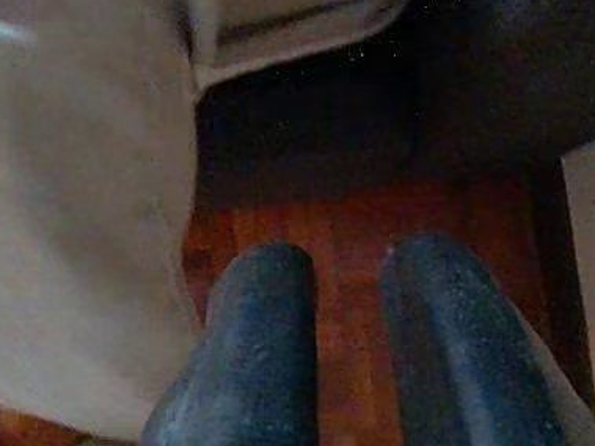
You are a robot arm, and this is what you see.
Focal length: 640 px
**Which has the lower depth value, the spot at (101, 99) or the spot at (153, 338)?**
The spot at (101, 99).

**Is the spot at (493, 308) nearer than 160 mm to the camera or not?**
Yes.

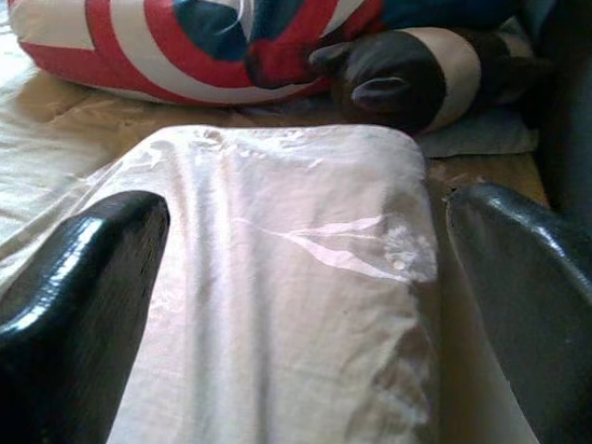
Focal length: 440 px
**Which has the lower depth value, the spot at (391, 238) or the spot at (430, 0)?**
The spot at (391, 238).

**Is the spot at (541, 26) nearer than 1700 mm to the camera or not?**
Yes.

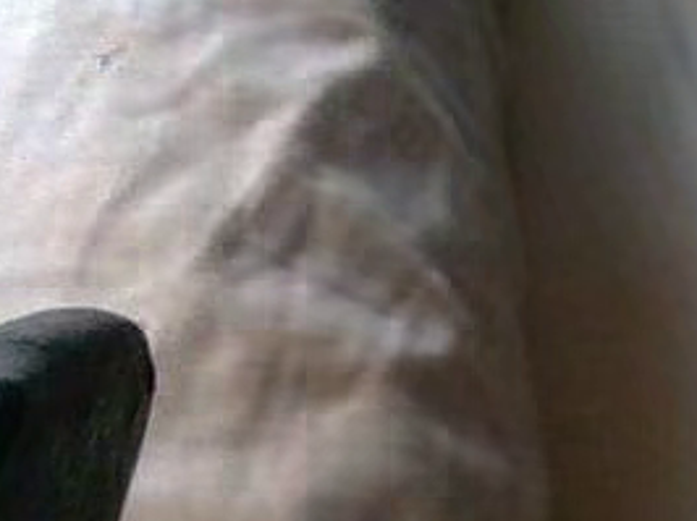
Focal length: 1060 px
**Which has the lower depth value, the spot at (666, 17) or the spot at (9, 234)?**
The spot at (9, 234).

**Is the spot at (171, 66) nearer than 130 mm to the camera or not?**
No.

